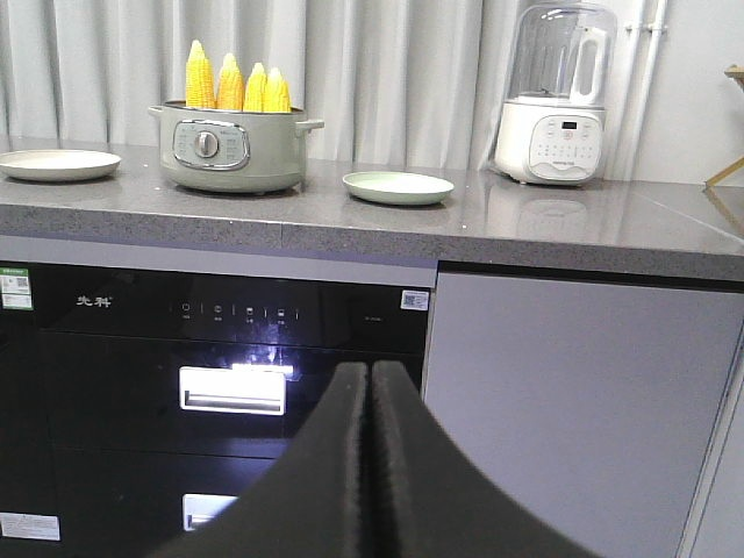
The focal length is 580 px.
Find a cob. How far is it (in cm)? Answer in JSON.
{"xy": [230, 78], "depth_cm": 105.4}
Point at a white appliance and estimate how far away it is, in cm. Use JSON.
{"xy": [551, 128], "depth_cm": 119.5}
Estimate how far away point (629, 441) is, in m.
0.939
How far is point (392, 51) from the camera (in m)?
1.355
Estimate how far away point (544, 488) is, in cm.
97.5
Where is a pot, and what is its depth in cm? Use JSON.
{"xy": [215, 150], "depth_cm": 89.5}
